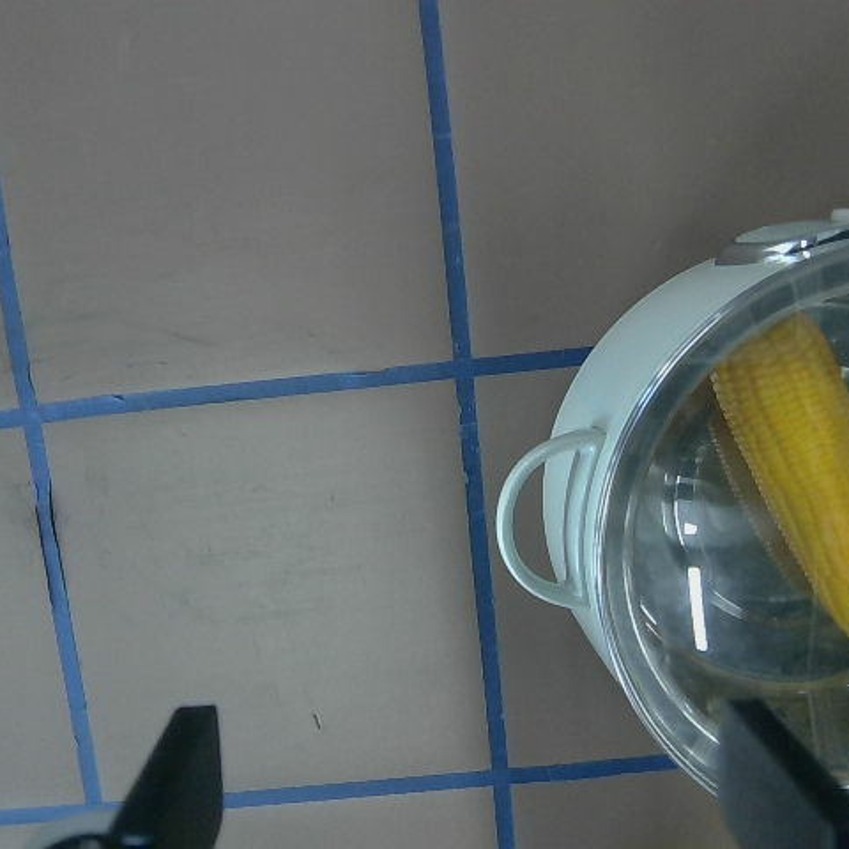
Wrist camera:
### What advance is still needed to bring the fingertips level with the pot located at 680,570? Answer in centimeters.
24.7 centimeters

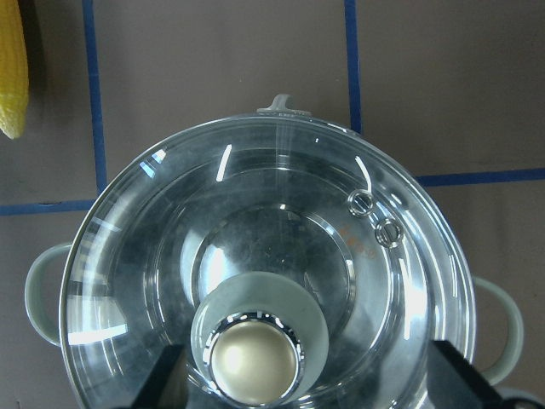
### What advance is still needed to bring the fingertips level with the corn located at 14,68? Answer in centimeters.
19.9 centimeters

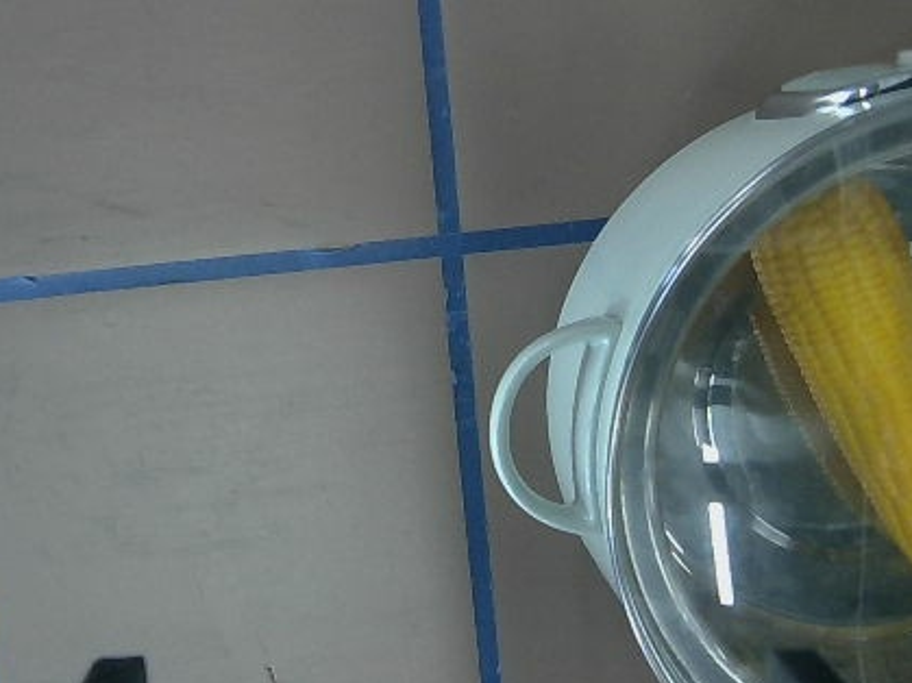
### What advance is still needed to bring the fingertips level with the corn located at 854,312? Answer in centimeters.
19.8 centimeters

